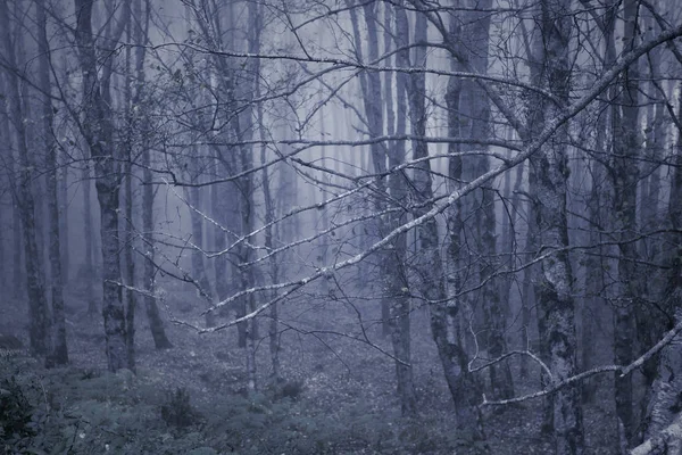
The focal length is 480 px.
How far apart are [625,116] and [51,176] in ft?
39.9

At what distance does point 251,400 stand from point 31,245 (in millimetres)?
8991

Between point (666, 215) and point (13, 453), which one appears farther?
point (666, 215)

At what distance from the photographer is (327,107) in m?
51.7

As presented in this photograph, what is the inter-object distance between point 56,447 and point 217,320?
662 inches

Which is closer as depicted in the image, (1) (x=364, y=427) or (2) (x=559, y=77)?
(2) (x=559, y=77)

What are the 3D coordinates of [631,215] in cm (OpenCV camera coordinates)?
(523, -21, 860)

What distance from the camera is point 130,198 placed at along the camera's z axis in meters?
14.5

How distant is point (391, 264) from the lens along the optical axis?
6848 millimetres

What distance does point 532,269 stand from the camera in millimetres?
14859

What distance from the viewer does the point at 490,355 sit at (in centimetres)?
1179

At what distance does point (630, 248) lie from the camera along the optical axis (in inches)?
303

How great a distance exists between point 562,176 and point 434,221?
2224 mm

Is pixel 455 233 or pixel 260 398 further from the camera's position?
pixel 260 398

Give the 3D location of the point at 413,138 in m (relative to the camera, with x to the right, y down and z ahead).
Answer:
(0.72, -0.90, 4.80)

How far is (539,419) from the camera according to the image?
35.2ft

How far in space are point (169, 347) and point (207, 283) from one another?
5.12m

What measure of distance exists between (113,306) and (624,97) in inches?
405

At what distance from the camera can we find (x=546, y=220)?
5793 millimetres

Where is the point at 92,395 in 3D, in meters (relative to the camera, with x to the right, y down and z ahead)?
(-4.21, 2.84, 8.09)

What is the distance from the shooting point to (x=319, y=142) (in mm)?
4359

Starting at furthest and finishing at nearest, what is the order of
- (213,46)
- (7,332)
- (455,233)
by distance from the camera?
(7,332)
(455,233)
(213,46)

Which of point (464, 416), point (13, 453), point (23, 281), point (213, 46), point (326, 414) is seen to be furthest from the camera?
point (23, 281)
